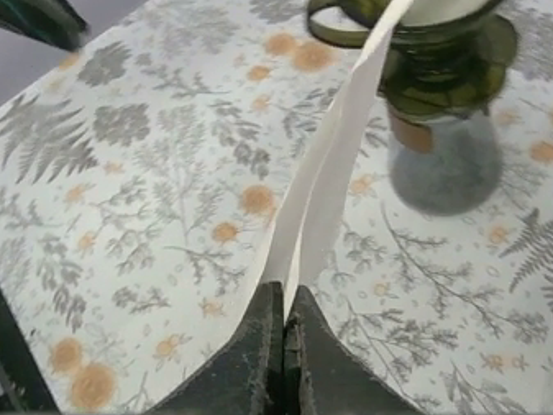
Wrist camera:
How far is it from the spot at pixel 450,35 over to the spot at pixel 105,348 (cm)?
approx 35.7 cm
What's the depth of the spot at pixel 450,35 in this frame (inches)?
Its depth is about 12.9 in.
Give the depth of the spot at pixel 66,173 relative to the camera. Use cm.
The depth is 62.8 cm.
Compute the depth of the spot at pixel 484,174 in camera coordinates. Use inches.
About 18.5 in from the camera.
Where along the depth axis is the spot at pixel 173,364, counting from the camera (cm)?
That's 49.3 cm.
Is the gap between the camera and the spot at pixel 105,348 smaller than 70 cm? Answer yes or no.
yes
